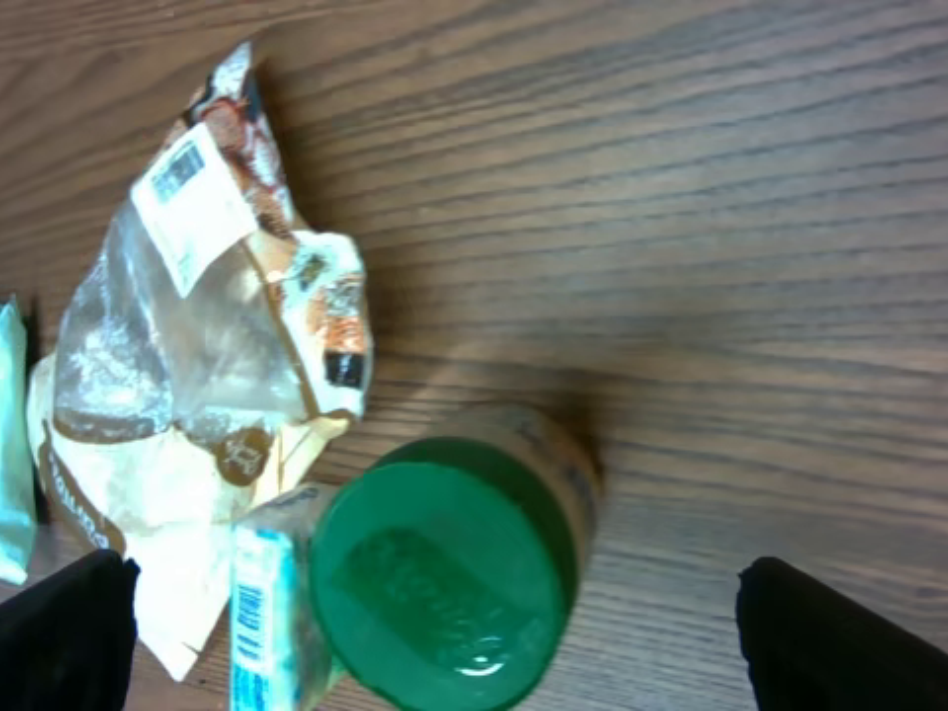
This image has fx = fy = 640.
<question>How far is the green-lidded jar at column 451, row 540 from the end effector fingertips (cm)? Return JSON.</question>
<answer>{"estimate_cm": 5.6}</answer>
